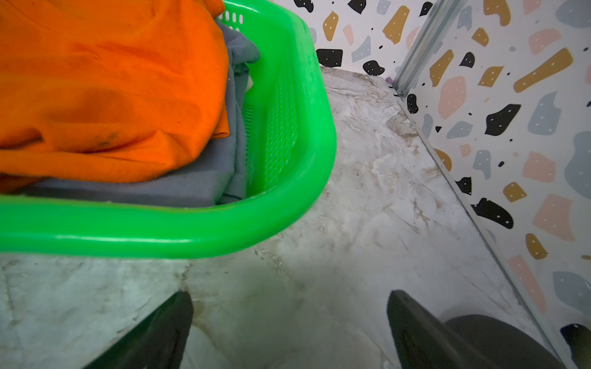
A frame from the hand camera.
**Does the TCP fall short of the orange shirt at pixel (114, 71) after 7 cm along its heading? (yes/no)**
Yes.

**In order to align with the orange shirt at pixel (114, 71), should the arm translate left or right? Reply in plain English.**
Horizontally, the orange shirt at pixel (114, 71) is offset from the gripper to the left.

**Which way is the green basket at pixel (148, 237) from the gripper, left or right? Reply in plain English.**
The green basket at pixel (148, 237) lies to the gripper's left.

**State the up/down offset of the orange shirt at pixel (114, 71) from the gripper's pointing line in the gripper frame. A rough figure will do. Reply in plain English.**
Viewed through the wrist-mounted camera, the orange shirt at pixel (114, 71) is displaced vertically from the gripper's boresight by 9 cm up.

